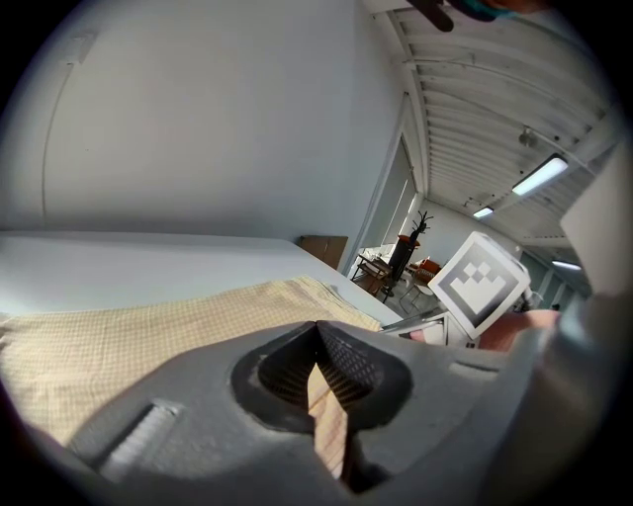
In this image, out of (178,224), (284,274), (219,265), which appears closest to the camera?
(219,265)

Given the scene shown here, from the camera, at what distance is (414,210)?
425.0 centimetres

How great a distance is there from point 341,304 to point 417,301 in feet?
12.09

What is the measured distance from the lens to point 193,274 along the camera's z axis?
222 millimetres

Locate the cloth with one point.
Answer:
[149, 337]

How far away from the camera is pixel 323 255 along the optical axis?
107.4cm

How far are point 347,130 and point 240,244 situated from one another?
85.5 cm

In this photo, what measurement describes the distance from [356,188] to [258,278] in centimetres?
103.5

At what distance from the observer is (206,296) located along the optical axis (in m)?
0.19

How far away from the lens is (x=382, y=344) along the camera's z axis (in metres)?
0.06

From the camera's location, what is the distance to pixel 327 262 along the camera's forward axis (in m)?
1.17

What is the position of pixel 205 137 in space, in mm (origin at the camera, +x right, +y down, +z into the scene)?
(-335, -339, 326)

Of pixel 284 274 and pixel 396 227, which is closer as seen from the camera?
pixel 284 274

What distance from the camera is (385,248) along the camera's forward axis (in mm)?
3610

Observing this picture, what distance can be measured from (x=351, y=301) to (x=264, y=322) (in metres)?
0.19

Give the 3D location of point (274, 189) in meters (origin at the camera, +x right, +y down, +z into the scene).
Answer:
(-0.174, -0.253, 0.591)

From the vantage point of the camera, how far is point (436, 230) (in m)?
4.21

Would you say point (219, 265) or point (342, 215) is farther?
point (342, 215)
